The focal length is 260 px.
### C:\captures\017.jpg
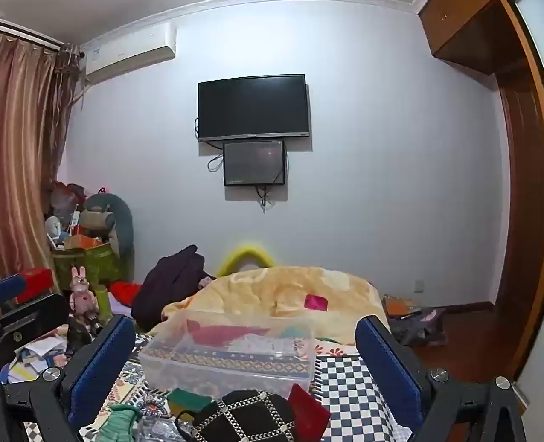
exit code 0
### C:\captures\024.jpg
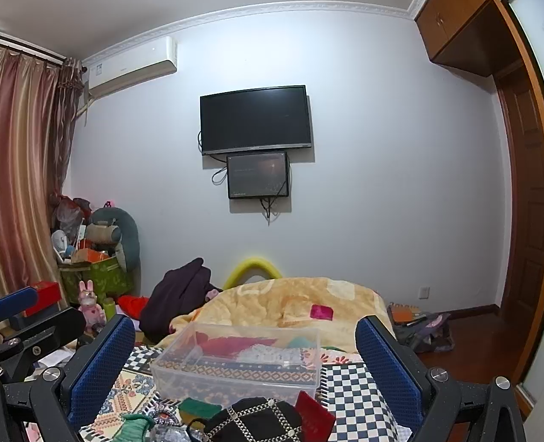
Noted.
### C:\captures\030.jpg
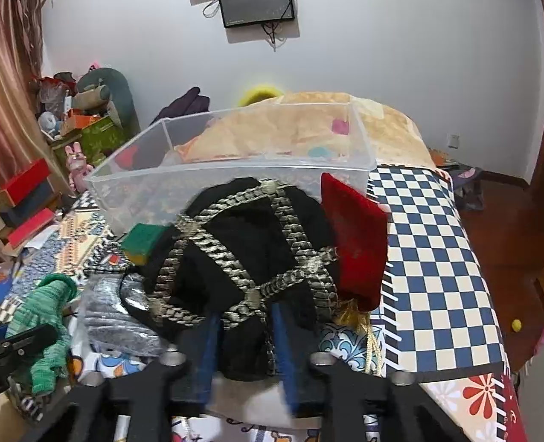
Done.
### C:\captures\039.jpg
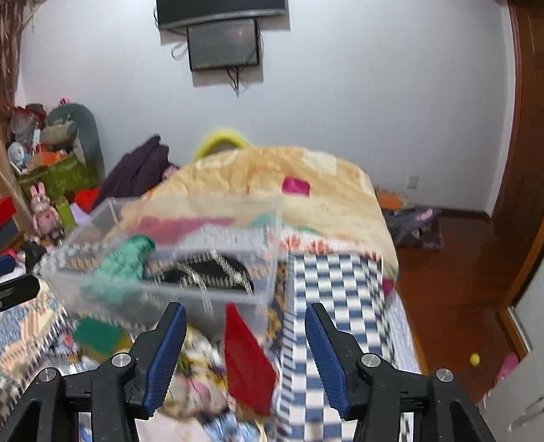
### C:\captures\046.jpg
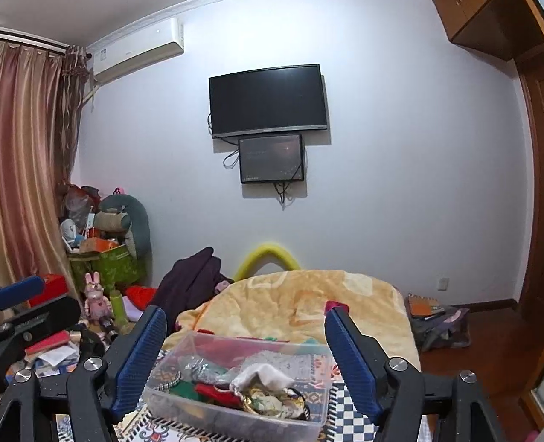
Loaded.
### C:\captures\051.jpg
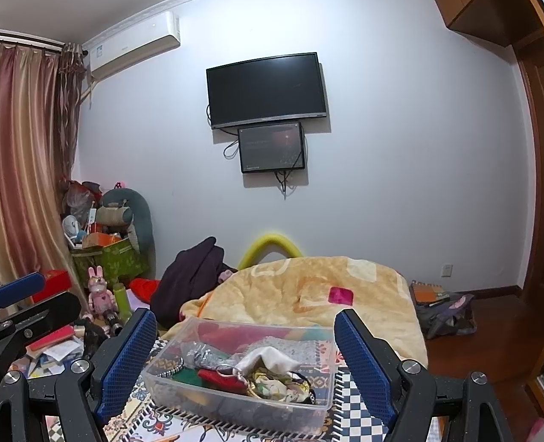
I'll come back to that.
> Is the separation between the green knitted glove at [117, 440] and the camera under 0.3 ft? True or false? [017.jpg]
False
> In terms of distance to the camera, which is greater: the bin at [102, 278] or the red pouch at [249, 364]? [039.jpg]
bin
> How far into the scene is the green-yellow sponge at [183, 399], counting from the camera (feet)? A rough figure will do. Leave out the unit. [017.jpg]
1
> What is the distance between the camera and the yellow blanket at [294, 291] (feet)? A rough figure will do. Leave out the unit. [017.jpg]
3
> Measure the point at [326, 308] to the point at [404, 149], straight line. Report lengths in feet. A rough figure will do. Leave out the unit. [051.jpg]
4
